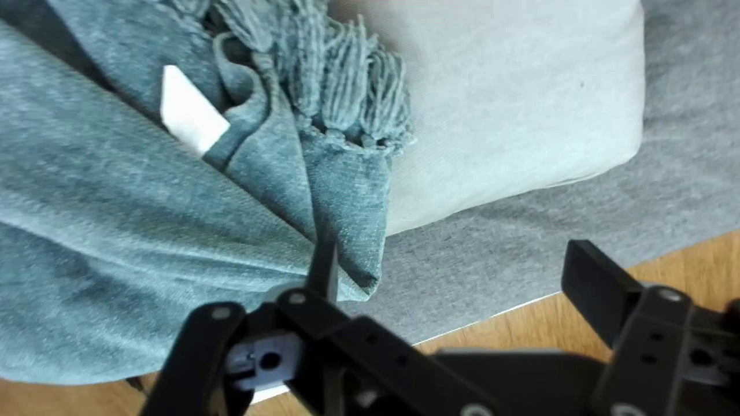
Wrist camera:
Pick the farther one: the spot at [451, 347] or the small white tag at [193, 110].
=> the spot at [451, 347]
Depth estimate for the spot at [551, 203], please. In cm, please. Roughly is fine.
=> 61 centimeters
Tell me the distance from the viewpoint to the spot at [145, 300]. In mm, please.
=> 333 millimeters
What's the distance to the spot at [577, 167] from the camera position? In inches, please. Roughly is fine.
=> 18 inches
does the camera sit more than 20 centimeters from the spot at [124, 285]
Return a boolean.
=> true
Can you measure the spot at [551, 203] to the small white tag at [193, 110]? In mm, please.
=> 499 millimeters
